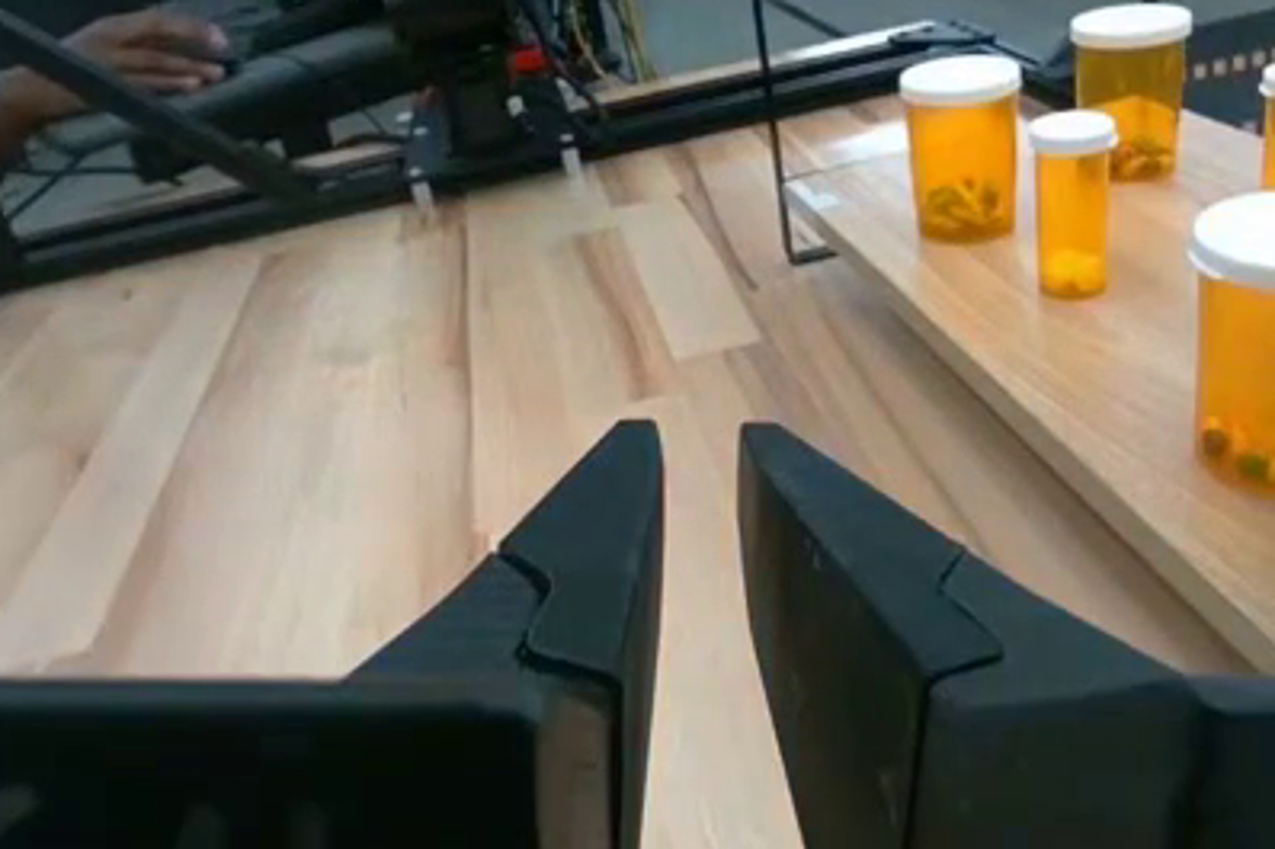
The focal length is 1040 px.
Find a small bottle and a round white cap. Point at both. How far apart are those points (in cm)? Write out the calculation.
Small bottle: at (1077, 132), depth ≈ 34.5 cm
Round white cap: at (1142, 24), depth ≈ 42.1 cm
Offset across the image ≈ 8.2 cm
Depth offset = 42.1 − 34.5 = 7.6 cm
Distance = √(offset across the image² + depth offset²) = √(8.2² + 7.6²) = 11.2 cm
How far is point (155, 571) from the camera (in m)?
0.392
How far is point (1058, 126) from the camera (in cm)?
35.5
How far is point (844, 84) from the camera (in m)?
0.768
